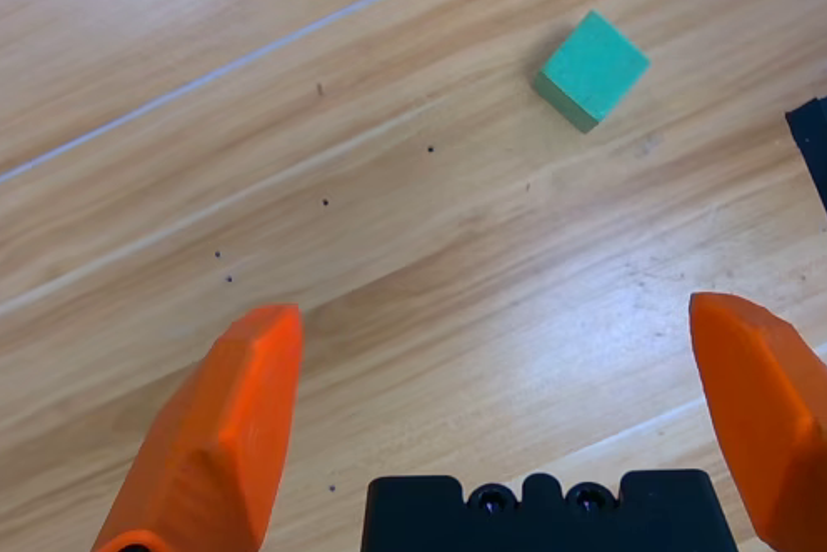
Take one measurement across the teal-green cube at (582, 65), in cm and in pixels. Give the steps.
Real size ≈ 4.0 cm
Edges: (560, 45), (620, 99)
Apparent size = √((620 − 560)² + (99 − 45)²) = 81 px
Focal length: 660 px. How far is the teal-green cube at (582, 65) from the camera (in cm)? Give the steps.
Depth = focal length × real size ÷ apparent size = 660 × 4.0 ÷ 81 = 32.6 cm
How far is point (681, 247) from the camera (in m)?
0.37
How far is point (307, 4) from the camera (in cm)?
36.4
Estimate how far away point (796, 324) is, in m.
0.38
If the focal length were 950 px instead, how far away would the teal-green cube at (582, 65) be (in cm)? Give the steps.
Depth = focal length × real size ÷ apparent size = 950 × 4.0 ÷ 81 = 46.9 cm
